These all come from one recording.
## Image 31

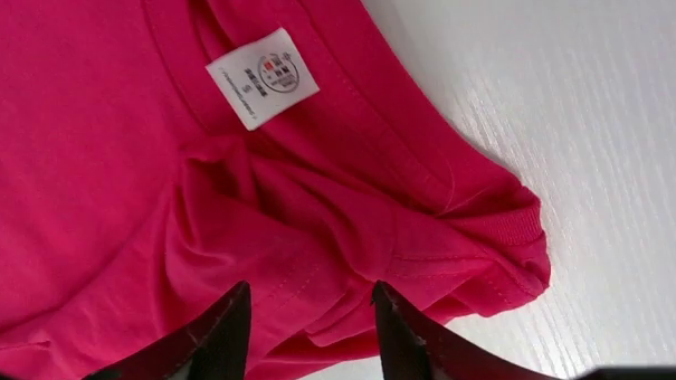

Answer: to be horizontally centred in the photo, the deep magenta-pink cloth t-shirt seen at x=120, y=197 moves right.
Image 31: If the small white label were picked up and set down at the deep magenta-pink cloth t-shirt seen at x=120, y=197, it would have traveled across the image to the left.
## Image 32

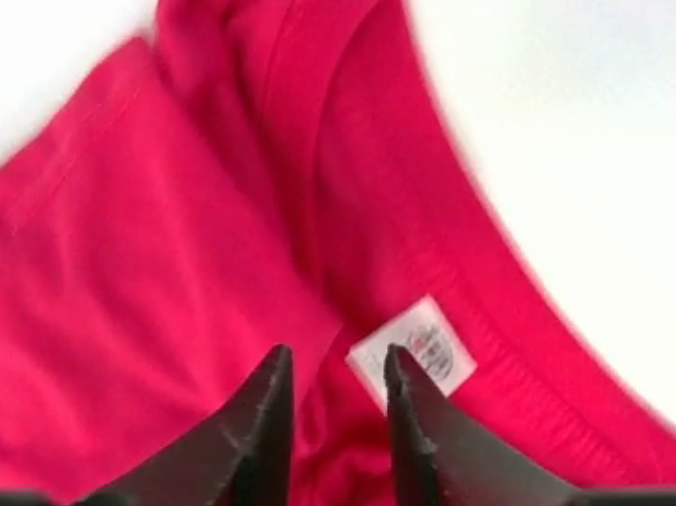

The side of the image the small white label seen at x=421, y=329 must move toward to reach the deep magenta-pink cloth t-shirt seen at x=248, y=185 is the left.
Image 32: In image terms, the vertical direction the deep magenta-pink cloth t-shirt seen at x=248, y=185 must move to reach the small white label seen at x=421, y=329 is down.
